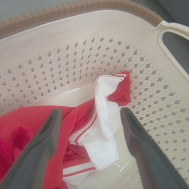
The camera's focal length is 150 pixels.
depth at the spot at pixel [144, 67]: 7.9 in.
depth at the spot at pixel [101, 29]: 7.7 in.
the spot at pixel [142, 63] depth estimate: 7.9 in.
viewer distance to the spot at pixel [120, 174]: 9.1 in.
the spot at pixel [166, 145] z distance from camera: 7.8 in.
